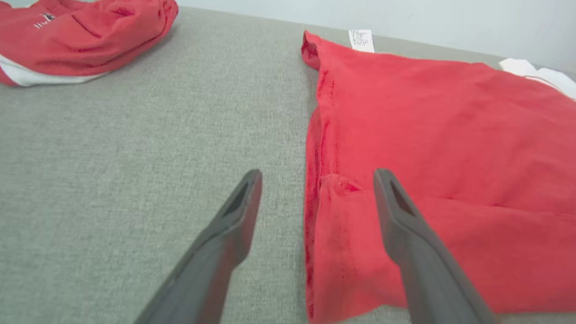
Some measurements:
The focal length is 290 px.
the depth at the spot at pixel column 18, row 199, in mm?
approximately 158 mm
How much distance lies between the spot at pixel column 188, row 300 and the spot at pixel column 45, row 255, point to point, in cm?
approximately 12.3 cm
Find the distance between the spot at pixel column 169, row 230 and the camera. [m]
approximately 0.154 m
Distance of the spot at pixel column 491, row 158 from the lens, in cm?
approximately 20.3 cm
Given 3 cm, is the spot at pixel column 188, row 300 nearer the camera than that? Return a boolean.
false
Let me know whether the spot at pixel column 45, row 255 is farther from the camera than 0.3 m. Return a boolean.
false
